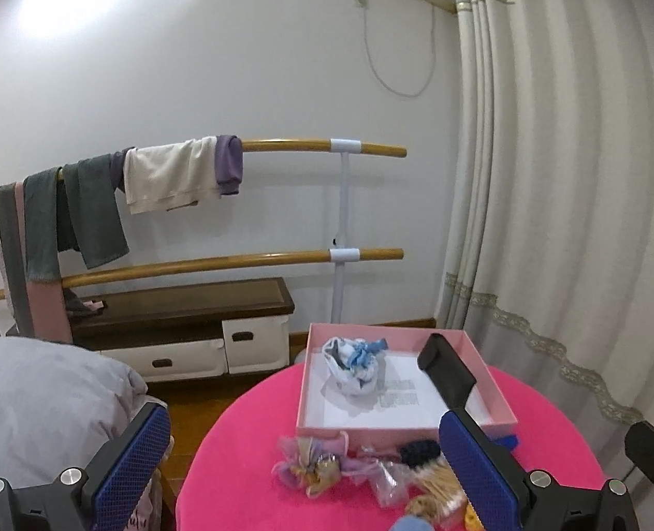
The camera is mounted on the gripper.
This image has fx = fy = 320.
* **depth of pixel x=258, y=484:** 280 millimeters
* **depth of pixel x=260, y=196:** 1550 millimeters
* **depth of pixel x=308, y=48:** 1345 millimeters
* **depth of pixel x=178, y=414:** 1286 millimeters
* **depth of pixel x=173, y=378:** 1314 millimeters
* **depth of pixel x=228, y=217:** 1538 millimeters
